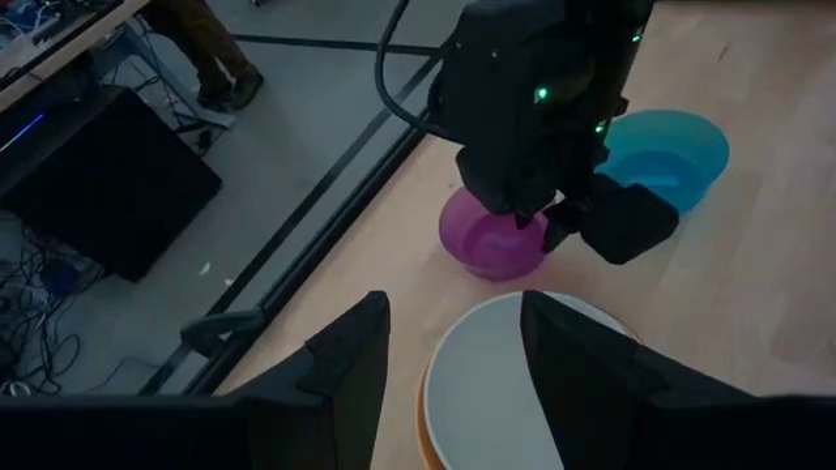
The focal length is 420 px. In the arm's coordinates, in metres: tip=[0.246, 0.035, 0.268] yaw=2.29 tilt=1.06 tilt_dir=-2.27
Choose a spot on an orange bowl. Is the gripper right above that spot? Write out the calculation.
Orange bowl: at (423, 435)
Spot straight below the gripper: below the image
Offset right in the image ≈ -0.070 m
Offset up in the image ≈ 0.028 m
Image right, in the arm's axes = (cos(yaw), sin(yaw)) = (cos(2.29), sin(2.29)) = (-0.659, 0.752)
Image up, in the arm's axes = (-sin(yaw), cos(yaw)) = (-0.752, -0.659)
Move = offset right × image right + offset up × image up = -0.070 × (-0.659, 0.752) + 0.028 × (-0.752, -0.659) = (0.025, -0.071) m
Target = tip + move = (0.246, 0.035) + (0.025, -0.071) = (0.271, -0.036) m
Length of the move = √(0.025² + (-0.071)²) = 0.075 m
Lined up (within 0.02 m)? 0.075 ≥ 0.02, so no
